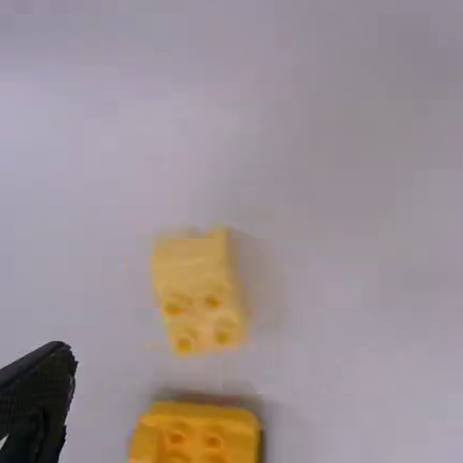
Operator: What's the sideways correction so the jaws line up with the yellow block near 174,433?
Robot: Left 4.3 centimeters
